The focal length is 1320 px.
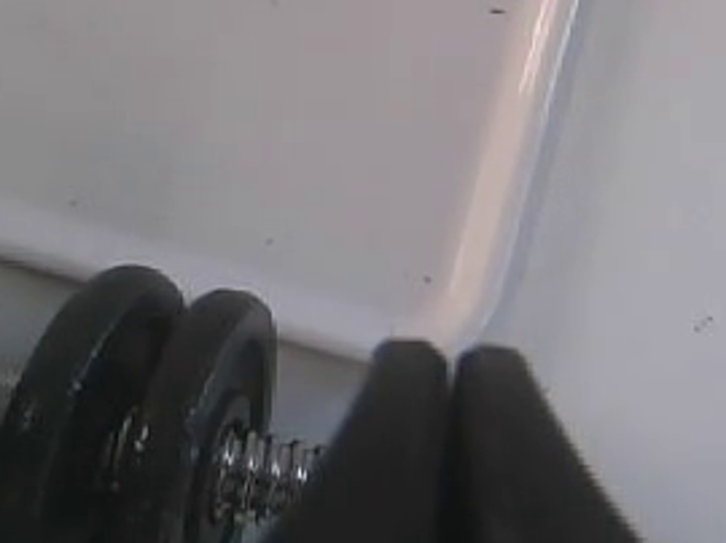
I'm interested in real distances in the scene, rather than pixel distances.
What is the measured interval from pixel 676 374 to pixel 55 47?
0.249m

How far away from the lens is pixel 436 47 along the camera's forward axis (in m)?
0.487

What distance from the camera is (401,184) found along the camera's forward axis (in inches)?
18.62

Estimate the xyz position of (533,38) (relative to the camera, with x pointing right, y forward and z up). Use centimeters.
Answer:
(6.4, 49.0, 8.7)

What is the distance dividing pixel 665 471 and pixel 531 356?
0.060 meters

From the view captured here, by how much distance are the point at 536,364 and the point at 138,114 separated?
165 millimetres

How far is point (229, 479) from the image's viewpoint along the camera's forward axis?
1.072ft

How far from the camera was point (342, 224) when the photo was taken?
0.468 m

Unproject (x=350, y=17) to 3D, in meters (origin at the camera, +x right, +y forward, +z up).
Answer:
(-0.005, 0.488, 0.094)

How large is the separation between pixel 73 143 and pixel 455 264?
0.140 meters

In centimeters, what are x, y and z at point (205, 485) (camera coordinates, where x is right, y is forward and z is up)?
(-3.7, 32.3, -5.0)

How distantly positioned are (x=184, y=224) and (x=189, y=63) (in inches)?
2.39

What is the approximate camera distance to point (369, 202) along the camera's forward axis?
1.543 ft

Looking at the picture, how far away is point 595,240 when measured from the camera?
47.3cm

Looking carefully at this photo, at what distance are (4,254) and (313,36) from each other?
13.2cm

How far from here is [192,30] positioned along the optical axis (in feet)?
1.586

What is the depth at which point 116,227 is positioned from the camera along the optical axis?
464mm

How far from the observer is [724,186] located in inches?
18.93
